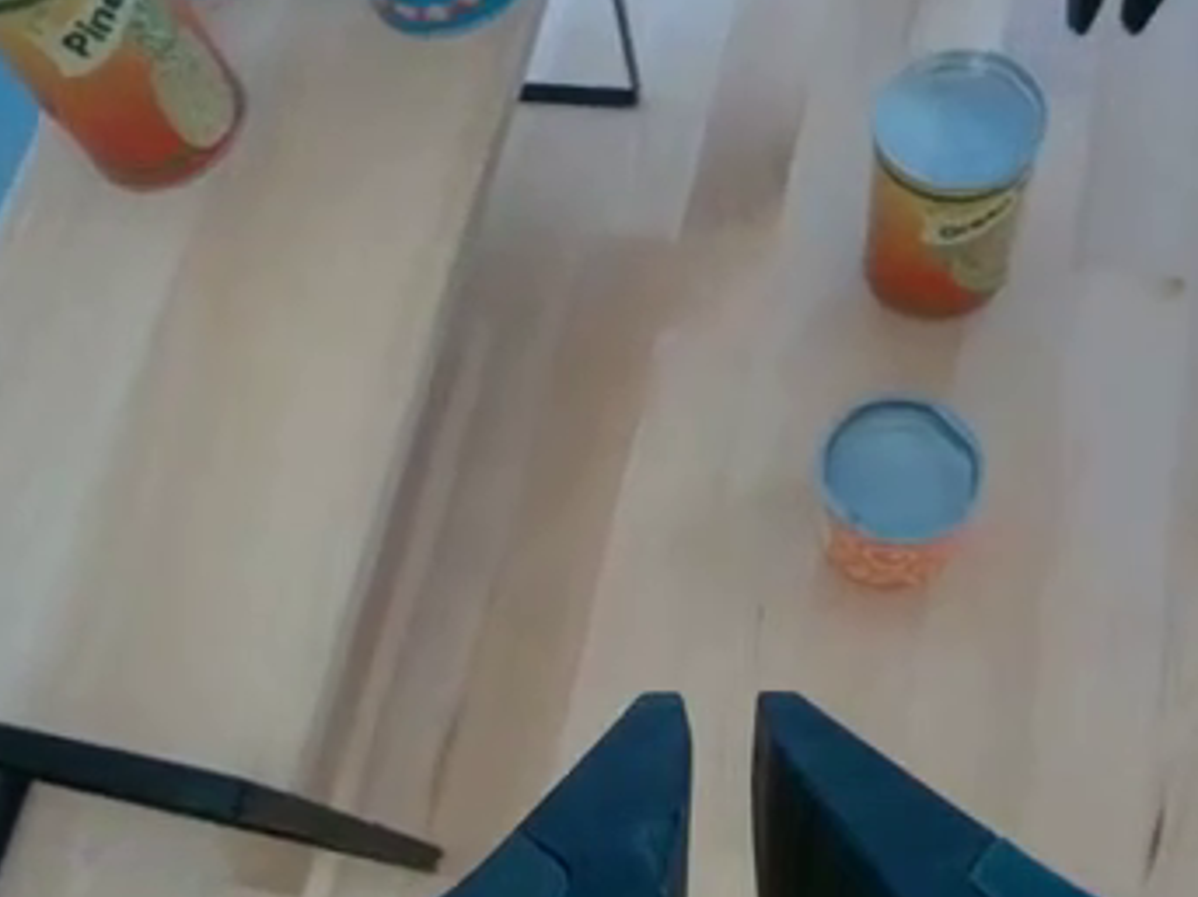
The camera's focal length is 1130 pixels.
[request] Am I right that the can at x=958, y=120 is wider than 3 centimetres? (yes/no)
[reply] yes
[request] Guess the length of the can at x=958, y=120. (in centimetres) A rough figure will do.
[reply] approximately 11 centimetres
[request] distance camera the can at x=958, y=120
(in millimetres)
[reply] approximately 443 millimetres
